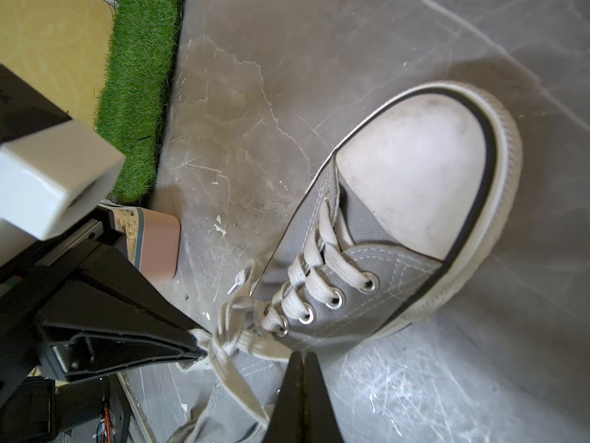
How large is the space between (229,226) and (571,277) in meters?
0.233

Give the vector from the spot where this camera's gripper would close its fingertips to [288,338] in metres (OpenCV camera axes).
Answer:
(-0.005, 0.004, 0.030)

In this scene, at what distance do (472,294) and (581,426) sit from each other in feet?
0.176

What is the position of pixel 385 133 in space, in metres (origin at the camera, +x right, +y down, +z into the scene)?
(0.040, -0.036, 0.109)

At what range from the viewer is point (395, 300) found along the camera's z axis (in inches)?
4.17

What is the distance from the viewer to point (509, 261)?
0.359 feet

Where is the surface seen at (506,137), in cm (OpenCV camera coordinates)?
(7.4, -2.7, 8.6)

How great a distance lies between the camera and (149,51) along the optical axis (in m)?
0.403

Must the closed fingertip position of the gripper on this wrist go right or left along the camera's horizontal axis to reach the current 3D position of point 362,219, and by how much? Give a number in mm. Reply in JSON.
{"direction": "right", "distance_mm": 28}

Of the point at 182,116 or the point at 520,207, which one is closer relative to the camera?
the point at 520,207

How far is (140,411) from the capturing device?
14.28 inches

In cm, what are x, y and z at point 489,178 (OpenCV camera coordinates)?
(6.9, -1.4, 8.7)

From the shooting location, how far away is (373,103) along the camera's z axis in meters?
0.158

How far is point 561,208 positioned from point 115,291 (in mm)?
212

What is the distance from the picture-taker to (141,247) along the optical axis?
280mm

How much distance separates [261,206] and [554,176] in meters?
0.182

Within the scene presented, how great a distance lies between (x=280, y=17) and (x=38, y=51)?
1.998 feet

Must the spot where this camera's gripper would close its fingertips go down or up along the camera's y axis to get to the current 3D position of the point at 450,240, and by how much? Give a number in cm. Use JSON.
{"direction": "up", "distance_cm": 4.4}

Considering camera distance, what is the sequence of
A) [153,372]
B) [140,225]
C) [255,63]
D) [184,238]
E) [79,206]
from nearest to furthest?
[79,206] → [255,63] → [140,225] → [184,238] → [153,372]

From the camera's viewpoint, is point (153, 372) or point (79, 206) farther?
point (153, 372)

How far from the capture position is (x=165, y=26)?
1.223 ft

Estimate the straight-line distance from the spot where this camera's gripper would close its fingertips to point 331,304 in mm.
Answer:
29

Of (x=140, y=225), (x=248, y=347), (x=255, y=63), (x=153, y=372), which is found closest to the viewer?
(x=248, y=347)

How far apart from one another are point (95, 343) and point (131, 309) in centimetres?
3.3

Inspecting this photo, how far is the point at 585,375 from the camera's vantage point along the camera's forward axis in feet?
0.303

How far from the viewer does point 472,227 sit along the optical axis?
0.091 meters

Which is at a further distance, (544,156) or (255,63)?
(255,63)
